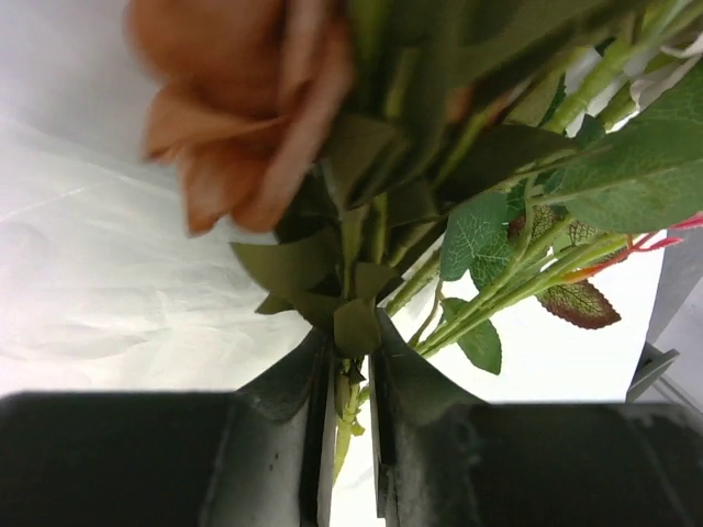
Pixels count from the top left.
distance camera pixel (278, 279)
Give it in m.
Answer: 0.113
How far from the camera would you say pixel (303, 115) is, in m?
Answer: 0.080
So how far away from us is pixel (190, 348) in this picture, in m?
Answer: 0.139
Work out how far pixel (282, 184) is from the camera's viewpoint. Give it in m.
Answer: 0.086
Say the depth of pixel (259, 239). Give it in m.
Answer: 0.118
